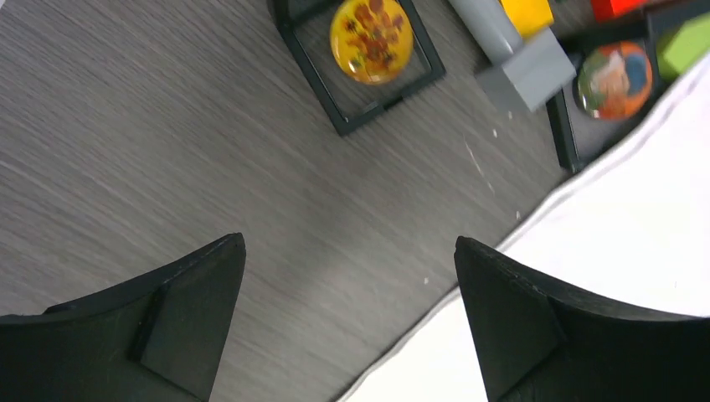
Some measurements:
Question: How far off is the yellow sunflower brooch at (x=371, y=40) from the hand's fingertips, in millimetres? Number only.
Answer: 108

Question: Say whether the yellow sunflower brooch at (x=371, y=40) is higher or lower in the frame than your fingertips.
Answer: higher

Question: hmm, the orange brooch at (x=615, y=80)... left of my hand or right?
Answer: right

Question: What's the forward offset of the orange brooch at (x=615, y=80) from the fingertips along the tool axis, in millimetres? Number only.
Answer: 106

